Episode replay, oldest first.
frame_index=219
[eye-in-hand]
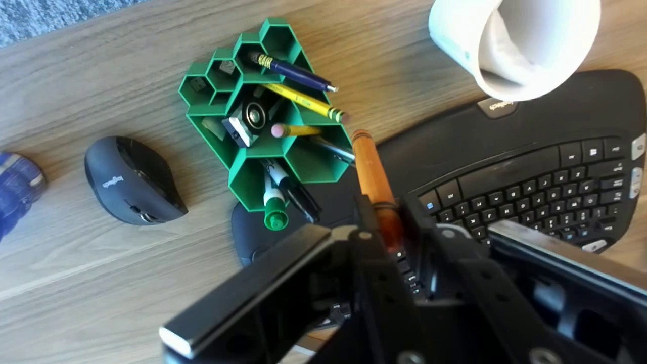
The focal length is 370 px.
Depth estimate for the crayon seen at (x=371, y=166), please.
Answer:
Around 0.19 m
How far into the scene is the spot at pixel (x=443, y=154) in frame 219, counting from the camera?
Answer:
Around 0.38 m
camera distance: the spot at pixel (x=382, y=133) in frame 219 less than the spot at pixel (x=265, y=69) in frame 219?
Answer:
No
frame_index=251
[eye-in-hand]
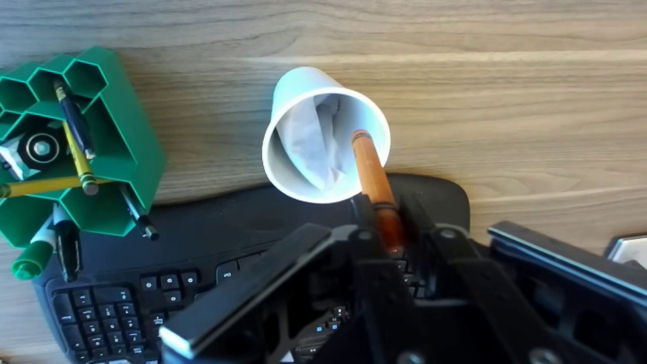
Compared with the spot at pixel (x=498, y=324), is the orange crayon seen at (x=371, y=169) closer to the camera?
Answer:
No
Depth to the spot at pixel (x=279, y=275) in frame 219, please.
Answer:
Around 0.10 m
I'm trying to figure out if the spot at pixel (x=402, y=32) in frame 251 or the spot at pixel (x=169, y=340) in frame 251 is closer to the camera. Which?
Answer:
The spot at pixel (x=169, y=340) in frame 251
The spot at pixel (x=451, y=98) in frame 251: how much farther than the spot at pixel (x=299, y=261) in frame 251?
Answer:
Around 0.25 m
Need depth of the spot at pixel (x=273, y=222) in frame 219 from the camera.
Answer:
Around 0.28 m
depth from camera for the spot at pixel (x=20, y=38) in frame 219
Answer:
Around 0.30 m
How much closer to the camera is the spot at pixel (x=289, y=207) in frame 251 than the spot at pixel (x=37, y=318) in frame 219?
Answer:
0.06 m
